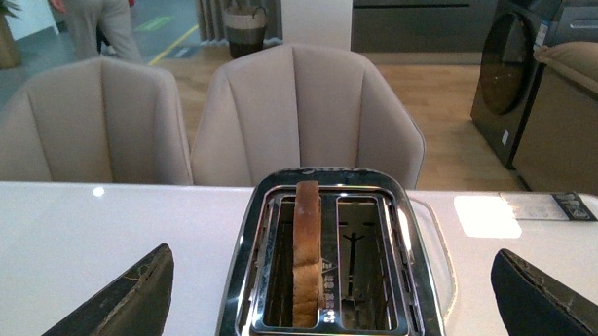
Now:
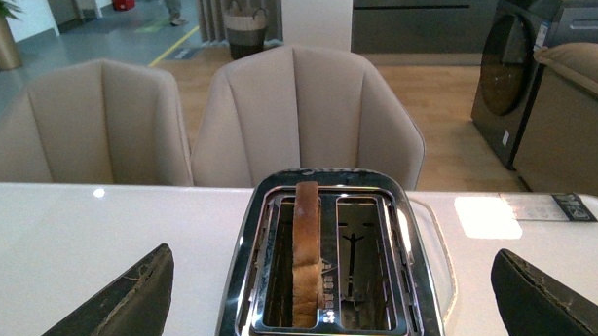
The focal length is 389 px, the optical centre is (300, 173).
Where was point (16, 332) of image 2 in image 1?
[15, 331]
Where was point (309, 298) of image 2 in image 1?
[309, 298]
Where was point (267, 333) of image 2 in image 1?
[267, 333]
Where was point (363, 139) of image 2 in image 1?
[363, 138]
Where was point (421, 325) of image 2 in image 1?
[421, 325]
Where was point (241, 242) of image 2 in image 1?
[241, 242]
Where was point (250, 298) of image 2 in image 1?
[250, 298]
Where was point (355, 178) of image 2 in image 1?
[355, 177]
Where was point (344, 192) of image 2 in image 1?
[344, 191]
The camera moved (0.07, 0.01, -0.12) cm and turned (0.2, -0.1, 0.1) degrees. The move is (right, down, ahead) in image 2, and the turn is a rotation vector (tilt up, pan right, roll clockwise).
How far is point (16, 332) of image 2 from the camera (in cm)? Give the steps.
In image 1: (15, 331)
Lens distortion: small
With the camera's turn undone = (15, 331) rotated by (-0.2, 0.1, -0.1) degrees = (16, 333)
Shift in y = 333 − 332 = 1 px, too small to triangulate
Depth ≈ 48.0 cm
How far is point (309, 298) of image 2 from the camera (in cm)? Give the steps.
In image 1: (309, 298)
Lens distortion: small
With the camera's turn undone = (309, 298) rotated by (-0.2, 0.1, -0.1) degrees = (310, 299)
Shift in x = 310 − 309 = 1 px, too small to triangulate
Depth ≈ 27.3 cm
